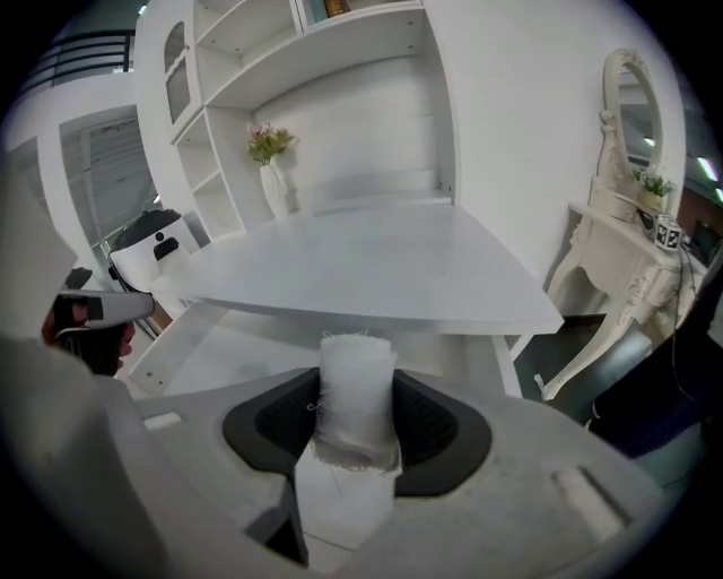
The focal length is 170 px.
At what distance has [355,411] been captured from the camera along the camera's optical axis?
79 mm

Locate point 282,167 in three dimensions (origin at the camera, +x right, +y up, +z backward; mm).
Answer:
(-330, 514, -615)

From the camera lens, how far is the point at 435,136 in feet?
1.40

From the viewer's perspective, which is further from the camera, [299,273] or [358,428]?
[299,273]

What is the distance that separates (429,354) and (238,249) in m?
0.48

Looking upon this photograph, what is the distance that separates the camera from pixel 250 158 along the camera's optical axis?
0.52 meters

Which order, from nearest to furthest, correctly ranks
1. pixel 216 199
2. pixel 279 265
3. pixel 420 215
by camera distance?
1. pixel 279 265
2. pixel 420 215
3. pixel 216 199

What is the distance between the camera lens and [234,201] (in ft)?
1.63

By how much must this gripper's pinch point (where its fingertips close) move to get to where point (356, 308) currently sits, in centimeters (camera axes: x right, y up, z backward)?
(0.4, 3.5, -3.7)

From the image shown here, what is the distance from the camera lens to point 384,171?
549 mm

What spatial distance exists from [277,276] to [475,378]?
0.29m

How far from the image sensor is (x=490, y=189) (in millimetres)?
485

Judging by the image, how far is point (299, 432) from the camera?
69mm

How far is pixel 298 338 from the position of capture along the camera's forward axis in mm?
290

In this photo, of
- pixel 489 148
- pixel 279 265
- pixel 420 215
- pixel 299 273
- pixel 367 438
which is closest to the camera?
pixel 367 438

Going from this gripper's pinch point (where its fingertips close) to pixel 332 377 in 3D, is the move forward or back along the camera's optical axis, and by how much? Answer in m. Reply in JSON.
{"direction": "back", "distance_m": 0.021}

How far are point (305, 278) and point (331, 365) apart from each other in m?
0.13

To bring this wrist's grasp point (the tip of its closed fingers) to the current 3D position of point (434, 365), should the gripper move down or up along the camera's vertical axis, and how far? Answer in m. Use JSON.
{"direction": "down", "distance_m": 0.055}

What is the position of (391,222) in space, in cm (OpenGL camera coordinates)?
(6.2, 12.7, -31.9)

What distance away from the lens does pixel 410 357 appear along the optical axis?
8.96 inches

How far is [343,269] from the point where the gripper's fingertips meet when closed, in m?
0.12

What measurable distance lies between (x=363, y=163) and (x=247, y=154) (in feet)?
1.52

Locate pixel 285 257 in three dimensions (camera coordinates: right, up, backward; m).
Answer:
(-0.123, 0.049, -0.267)

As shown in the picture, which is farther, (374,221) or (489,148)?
(489,148)

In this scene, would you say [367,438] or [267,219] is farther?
[267,219]

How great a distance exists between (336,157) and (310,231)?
1.342 feet

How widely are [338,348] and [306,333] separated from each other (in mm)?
230
